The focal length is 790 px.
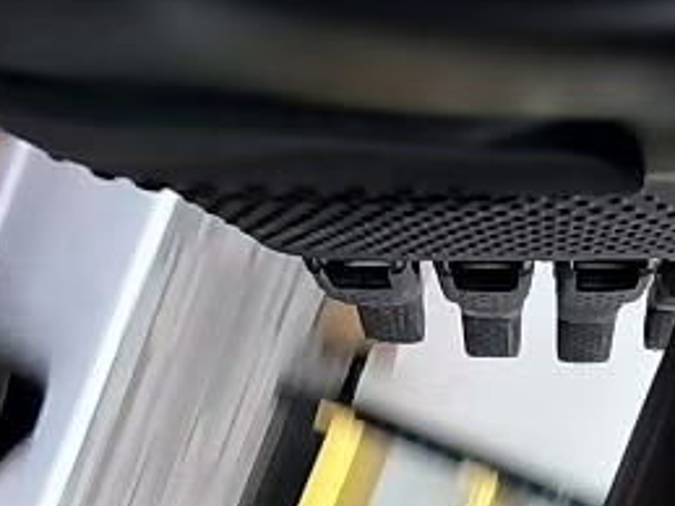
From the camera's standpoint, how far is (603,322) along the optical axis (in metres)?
0.139

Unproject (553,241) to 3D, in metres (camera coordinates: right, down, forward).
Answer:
(0.026, -0.002, 0.096)

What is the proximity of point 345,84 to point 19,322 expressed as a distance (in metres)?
0.500

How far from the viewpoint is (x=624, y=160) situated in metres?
0.056

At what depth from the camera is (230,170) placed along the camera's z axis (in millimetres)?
68

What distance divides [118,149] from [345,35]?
2.3 cm

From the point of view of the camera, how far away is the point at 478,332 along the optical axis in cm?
15.7

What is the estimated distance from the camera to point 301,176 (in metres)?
0.067

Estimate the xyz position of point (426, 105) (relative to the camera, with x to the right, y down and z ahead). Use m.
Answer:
(0.006, -0.010, 0.055)

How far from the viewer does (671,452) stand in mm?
54

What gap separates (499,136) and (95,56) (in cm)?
2.6

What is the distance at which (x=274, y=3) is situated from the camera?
5.2cm

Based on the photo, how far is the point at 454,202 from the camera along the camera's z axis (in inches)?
3.35

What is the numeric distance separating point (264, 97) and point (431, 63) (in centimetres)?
1.2

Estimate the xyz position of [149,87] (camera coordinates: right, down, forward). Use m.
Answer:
(-0.011, -0.010, 0.060)

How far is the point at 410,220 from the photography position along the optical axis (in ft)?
0.308
